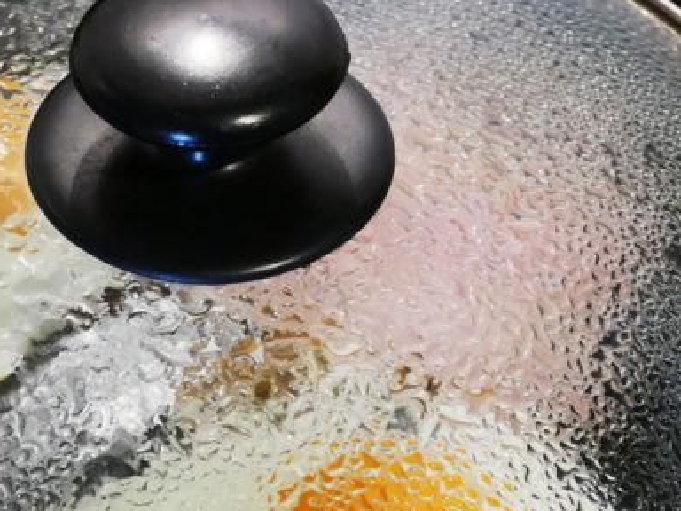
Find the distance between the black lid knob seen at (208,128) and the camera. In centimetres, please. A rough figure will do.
37 centimetres
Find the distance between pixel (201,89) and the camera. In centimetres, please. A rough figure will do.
37 centimetres
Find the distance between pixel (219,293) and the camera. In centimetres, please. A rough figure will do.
40 centimetres
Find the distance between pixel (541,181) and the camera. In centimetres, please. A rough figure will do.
43 centimetres
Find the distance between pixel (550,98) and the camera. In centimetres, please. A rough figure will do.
44 centimetres
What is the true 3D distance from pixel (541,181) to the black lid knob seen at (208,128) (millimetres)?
87 millimetres
